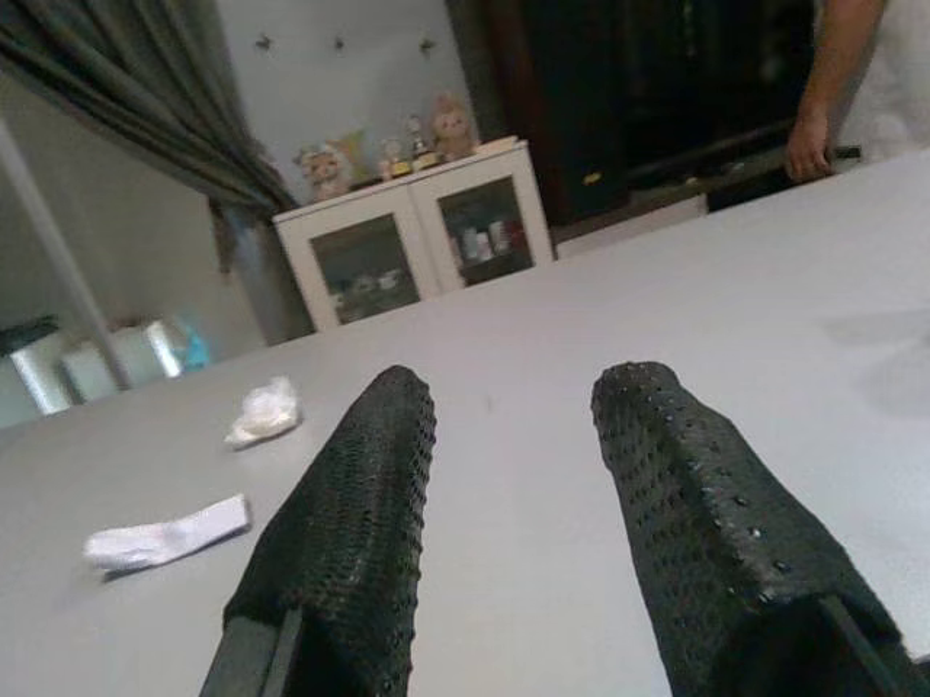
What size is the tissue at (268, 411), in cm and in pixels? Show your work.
Physical span ≈ 6.5 cm
Opposite edges: (227, 433), (297, 396)
Apparent span = √((297 - 227)² + (433 - 396)²) = 79 px
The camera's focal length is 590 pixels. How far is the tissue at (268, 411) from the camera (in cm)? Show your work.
Distance from the camera = focal length × physical span / apparent span = 590 × 6.5 / 79 = 48.5 cm
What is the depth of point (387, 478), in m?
0.069
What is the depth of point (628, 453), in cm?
9.0
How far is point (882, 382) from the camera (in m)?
0.324
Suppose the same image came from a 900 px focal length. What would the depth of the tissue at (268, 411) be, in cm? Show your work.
Distance from the camera = focal length × physical span / apparent span = 900 × 6.5 / 79 = 74.1 cm
